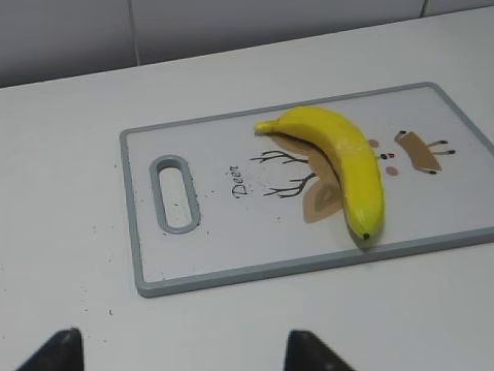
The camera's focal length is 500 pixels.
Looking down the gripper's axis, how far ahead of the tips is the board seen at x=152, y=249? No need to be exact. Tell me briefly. 31 cm more.
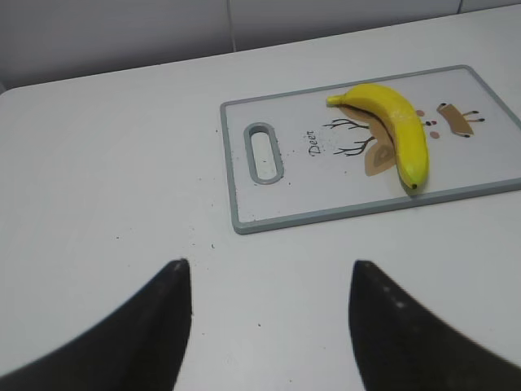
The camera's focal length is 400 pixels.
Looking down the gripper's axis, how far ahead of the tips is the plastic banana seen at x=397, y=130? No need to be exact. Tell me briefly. 34 cm more.
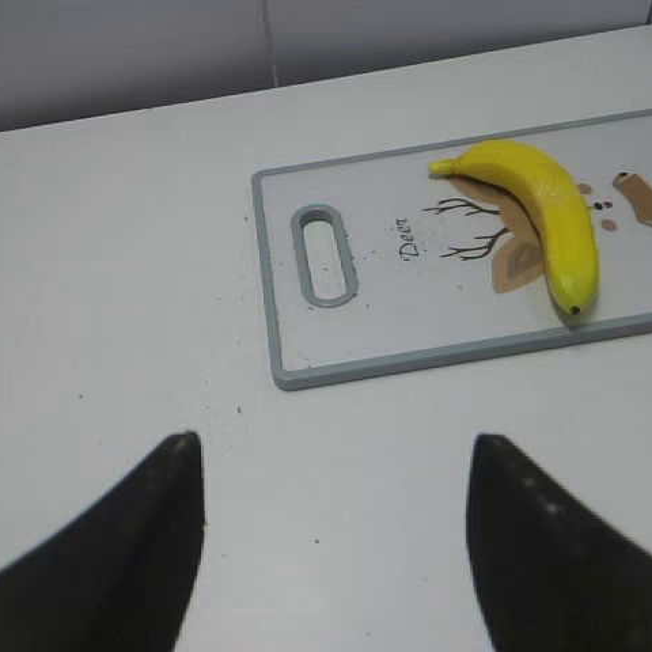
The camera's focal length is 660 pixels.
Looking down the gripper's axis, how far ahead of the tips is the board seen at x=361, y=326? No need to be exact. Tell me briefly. 30 cm more.
